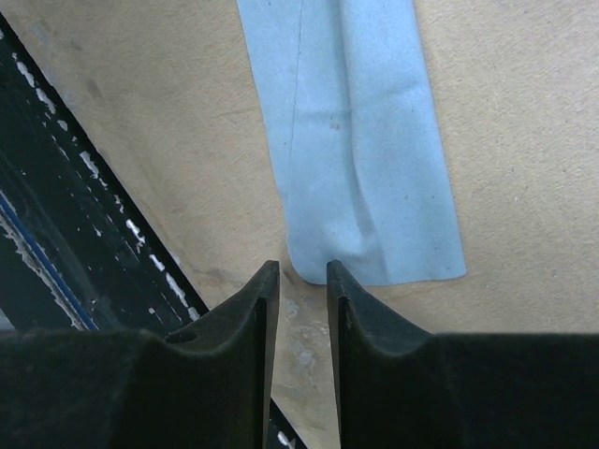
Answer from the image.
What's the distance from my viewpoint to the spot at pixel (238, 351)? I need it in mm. 58
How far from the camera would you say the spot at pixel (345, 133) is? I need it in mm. 138
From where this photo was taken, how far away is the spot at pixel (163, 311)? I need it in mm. 181
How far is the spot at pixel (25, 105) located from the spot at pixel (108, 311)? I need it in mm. 109
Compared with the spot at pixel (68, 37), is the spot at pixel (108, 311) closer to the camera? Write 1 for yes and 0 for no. 0
